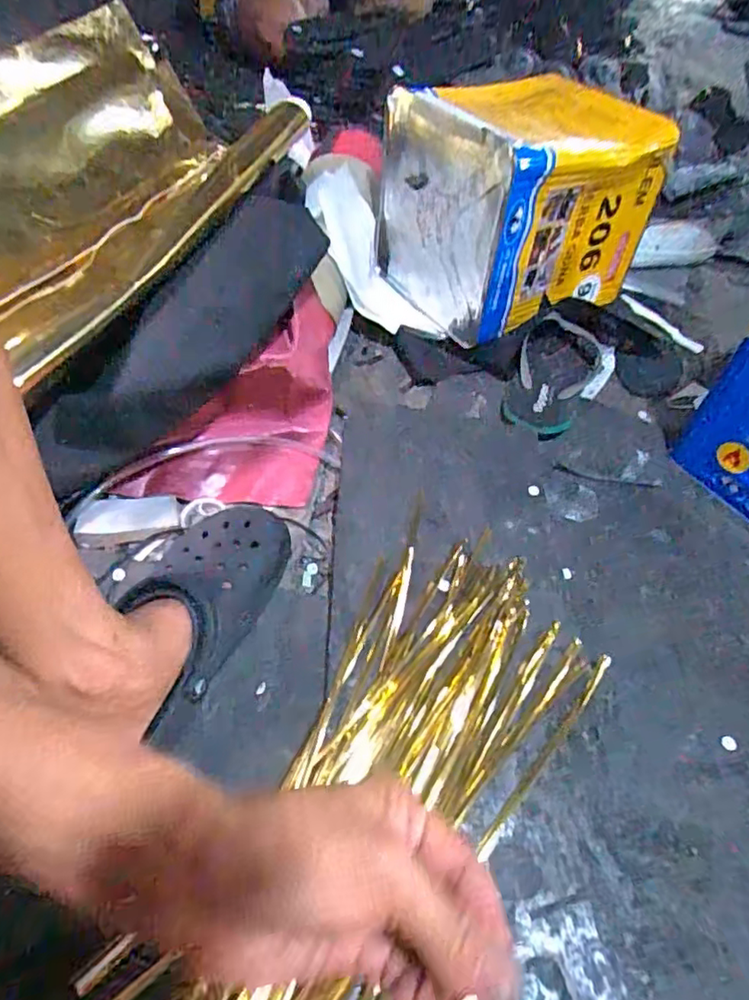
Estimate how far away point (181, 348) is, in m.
0.621
